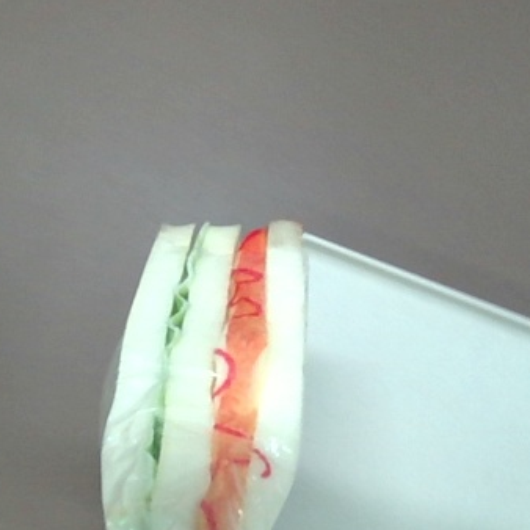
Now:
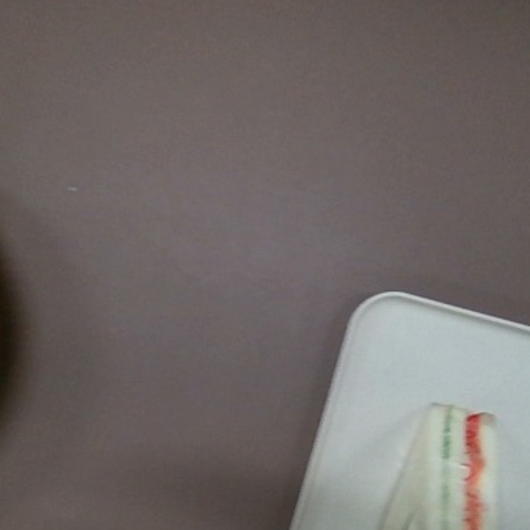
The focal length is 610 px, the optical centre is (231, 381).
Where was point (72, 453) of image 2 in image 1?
out of view
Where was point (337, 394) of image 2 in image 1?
hidden
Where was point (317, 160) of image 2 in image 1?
[213, 47]
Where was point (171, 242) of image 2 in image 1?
[7, 136]
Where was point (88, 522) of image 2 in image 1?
out of view
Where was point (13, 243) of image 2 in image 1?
out of view
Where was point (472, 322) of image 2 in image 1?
[398, 284]
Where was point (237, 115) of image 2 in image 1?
out of view
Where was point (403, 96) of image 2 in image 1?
out of view
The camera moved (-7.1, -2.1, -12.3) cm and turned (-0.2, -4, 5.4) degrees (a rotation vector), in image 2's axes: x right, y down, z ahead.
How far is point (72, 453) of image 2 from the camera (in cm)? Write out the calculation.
In image 1: out of view, so can't triangulate
Depth by eye ≈ 49.5 cm
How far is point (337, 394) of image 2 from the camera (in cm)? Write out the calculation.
In image 1: hidden, so can't triangulate
Depth by eye ≈ 47.4 cm
